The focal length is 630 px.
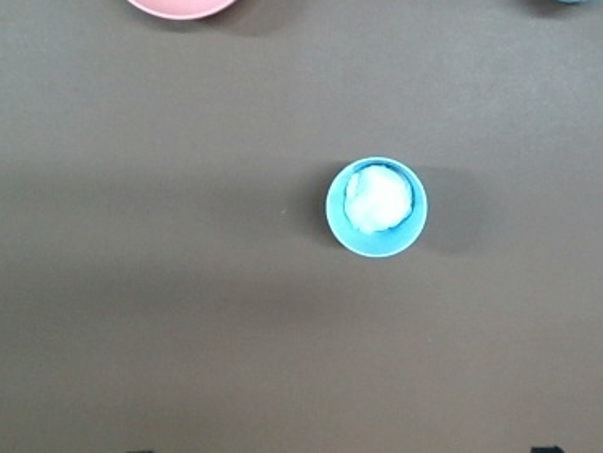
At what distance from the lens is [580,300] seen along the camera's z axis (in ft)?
1.77

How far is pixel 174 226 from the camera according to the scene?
1.913 feet

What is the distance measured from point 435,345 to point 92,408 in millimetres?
329

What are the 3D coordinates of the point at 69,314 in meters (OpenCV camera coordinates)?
(-0.210, 0.081, 0.612)

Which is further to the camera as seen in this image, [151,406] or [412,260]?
[151,406]

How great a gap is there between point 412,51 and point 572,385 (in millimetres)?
334

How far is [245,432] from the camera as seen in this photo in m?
0.61

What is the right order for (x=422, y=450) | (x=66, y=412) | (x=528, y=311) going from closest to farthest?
1. (x=528, y=311)
2. (x=422, y=450)
3. (x=66, y=412)

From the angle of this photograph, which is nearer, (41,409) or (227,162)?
(227,162)

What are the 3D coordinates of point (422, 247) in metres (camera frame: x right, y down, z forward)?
(0.108, 0.019, 0.555)

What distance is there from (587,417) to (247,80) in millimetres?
434

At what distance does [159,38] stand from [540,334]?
42.3 centimetres

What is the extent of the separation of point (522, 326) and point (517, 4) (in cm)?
28.1

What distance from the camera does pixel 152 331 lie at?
60.4cm

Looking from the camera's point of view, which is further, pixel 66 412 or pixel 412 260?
pixel 66 412

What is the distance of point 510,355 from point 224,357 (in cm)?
26.3

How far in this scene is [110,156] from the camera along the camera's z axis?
1.903ft

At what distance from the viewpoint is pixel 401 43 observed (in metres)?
0.53

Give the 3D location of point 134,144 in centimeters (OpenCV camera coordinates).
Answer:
(-14.3, -7.1, 57.5)

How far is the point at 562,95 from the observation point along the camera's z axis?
513 mm

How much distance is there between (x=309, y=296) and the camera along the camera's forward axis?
57.7cm

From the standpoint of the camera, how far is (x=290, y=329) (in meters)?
0.58

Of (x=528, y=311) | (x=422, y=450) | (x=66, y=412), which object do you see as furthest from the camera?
(x=66, y=412)
